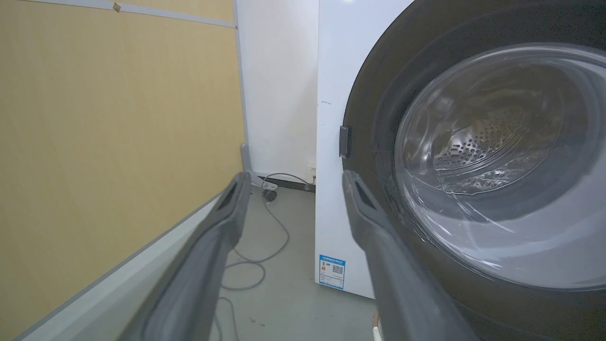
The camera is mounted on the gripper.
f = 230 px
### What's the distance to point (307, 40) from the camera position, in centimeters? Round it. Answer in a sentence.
The z-distance from the camera to point (307, 40) is 94 centimeters.

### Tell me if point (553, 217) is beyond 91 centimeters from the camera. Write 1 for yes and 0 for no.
0

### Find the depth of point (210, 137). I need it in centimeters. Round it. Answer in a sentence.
From the lens, point (210, 137) is about 95 centimeters away.

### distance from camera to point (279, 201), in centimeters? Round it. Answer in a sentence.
Looking through the camera, point (279, 201) is about 113 centimeters away.

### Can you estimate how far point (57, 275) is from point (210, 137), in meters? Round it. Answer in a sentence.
The estimated distance from point (57, 275) to point (210, 137) is 0.61 meters.

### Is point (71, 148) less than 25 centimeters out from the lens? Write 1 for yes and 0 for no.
0

